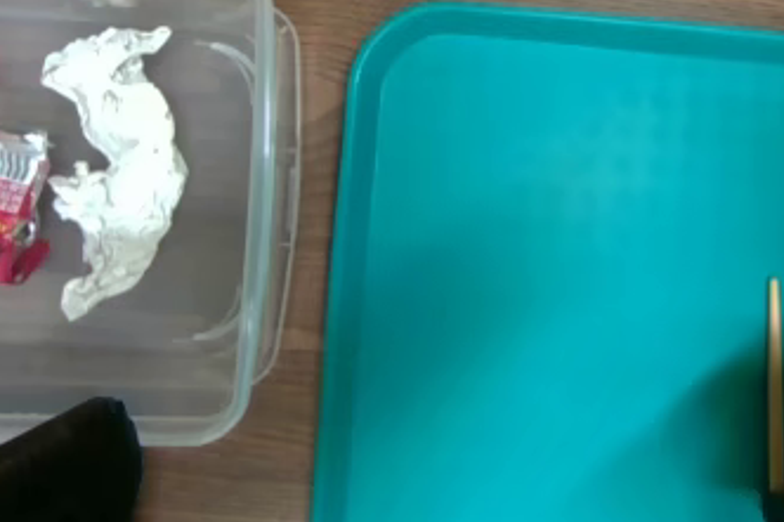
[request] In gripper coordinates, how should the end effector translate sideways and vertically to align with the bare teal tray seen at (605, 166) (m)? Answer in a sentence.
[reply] The gripper should go 0.051 metres to the right and 0.102 metres down.
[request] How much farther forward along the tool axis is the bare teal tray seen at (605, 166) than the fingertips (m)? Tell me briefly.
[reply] That'd be 0.290 metres.
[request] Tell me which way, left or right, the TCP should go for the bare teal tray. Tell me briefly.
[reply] My answer: right.
